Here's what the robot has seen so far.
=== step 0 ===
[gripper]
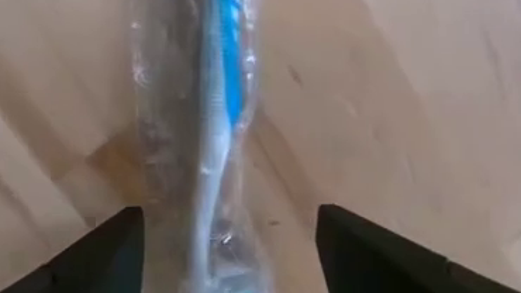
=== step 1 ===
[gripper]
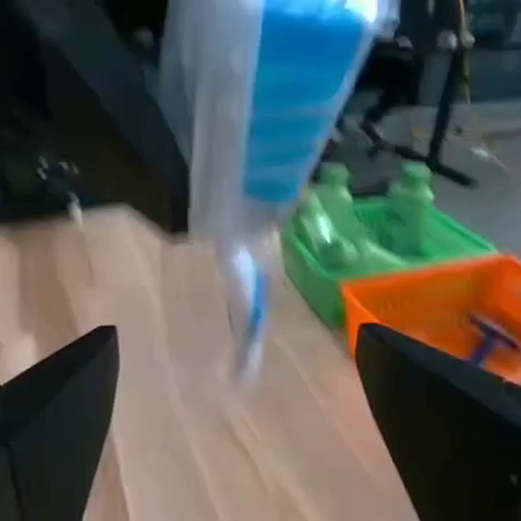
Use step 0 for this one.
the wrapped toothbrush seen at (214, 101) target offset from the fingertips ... 0.6 cm left; 2.8 cm up; 0.6 cm forward
